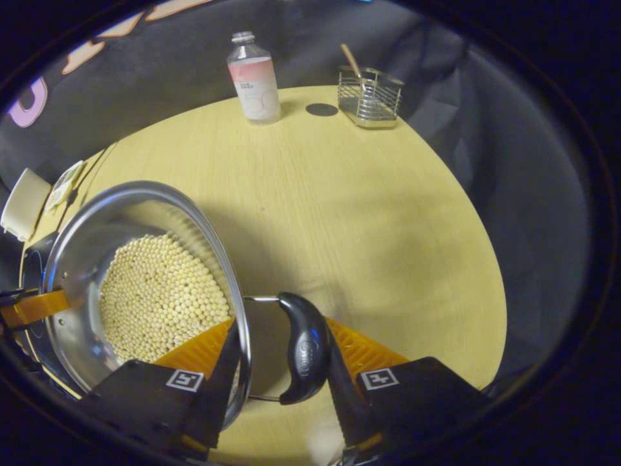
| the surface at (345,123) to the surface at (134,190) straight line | 12.3 in |
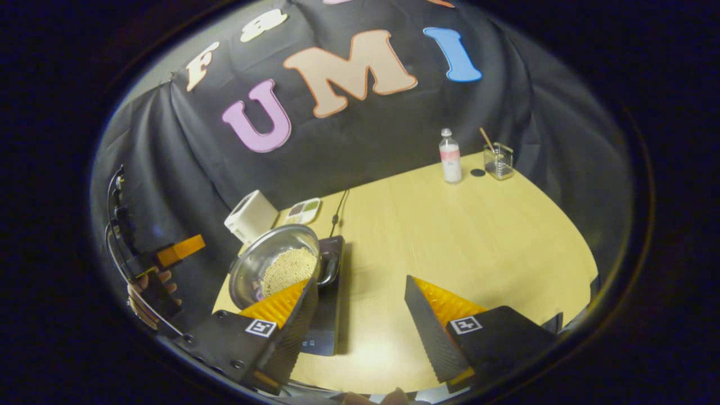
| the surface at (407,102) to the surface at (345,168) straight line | 13.9 in |
